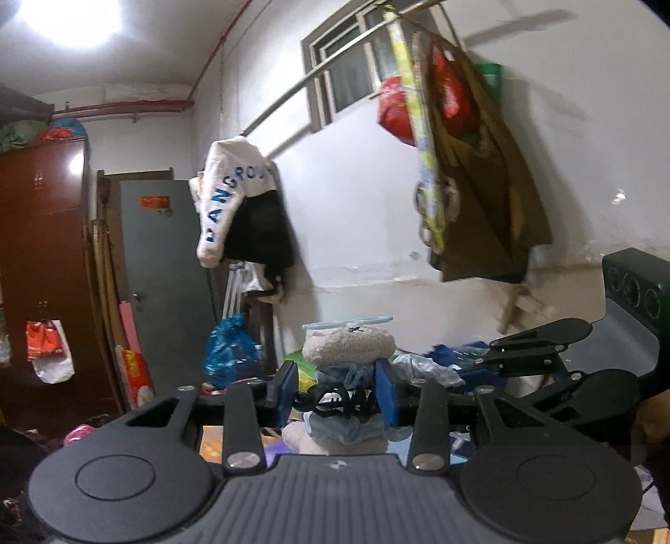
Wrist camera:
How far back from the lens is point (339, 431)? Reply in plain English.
Depth: 0.15 meters.
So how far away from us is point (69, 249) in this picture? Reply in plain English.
Point (69, 249) sits about 1.60 meters away.
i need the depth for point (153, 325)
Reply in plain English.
Roughly 2.30 meters.
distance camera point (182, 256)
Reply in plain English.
About 2.49 meters.
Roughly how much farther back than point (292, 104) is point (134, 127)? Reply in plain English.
Just about 0.92 meters.
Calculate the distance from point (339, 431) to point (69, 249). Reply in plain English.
Just about 2.43 meters.
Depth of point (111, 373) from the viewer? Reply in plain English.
Looks like 1.87 meters.
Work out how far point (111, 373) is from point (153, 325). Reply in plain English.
0.57 meters
